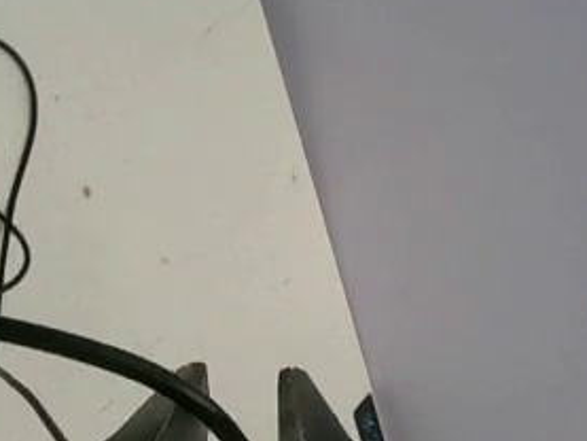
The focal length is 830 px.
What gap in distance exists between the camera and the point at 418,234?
2.135 ft

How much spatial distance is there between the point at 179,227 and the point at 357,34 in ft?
0.642

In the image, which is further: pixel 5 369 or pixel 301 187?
pixel 301 187

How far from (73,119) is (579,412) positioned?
1.418ft

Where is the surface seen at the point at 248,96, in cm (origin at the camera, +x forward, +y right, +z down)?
(61.3, -3.3, -8.9)

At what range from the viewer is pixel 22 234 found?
44.9 centimetres

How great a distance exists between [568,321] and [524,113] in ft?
0.521

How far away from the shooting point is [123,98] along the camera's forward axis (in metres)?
0.515

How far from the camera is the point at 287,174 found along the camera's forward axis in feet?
2.115

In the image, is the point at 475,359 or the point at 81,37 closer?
the point at 81,37

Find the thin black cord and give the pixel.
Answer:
(85,346)

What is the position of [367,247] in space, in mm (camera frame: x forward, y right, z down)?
(679, 60, 22)

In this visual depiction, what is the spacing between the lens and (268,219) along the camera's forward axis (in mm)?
622

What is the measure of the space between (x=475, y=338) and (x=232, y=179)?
235 millimetres

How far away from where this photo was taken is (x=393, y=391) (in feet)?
2.384

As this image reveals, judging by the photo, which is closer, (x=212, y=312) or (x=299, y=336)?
(x=212, y=312)

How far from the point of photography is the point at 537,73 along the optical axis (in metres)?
0.555

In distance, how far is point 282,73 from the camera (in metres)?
0.657
